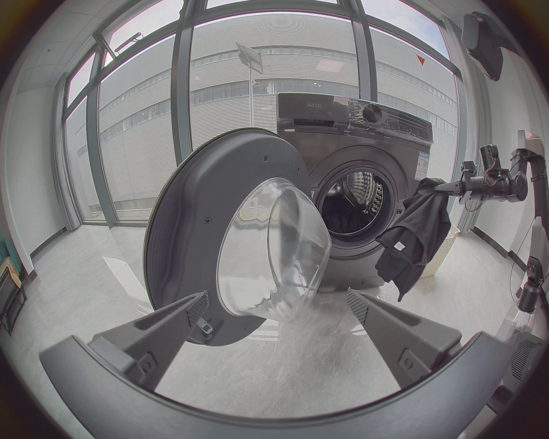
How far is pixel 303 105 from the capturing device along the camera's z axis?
0.36m

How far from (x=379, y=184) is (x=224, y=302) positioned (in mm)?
654

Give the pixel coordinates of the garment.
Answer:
(414, 240)

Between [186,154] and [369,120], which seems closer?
[369,120]

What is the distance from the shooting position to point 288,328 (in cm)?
54.4

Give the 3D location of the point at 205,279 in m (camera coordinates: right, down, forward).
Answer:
(-0.086, 0.076, 0.168)

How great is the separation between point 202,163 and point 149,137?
1.51 meters

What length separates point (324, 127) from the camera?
0.38 m

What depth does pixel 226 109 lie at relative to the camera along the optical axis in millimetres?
984

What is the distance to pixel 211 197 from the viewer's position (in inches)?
6.04

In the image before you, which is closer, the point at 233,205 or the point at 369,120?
the point at 233,205

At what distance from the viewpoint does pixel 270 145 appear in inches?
8.63

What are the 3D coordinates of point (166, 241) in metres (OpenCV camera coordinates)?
(-0.113, 0.023, 0.134)

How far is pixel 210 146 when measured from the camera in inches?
6.17

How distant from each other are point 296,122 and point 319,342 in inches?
31.32

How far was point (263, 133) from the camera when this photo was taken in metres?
0.21

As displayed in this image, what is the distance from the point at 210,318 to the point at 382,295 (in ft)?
2.81

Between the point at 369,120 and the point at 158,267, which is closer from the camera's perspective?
the point at 158,267
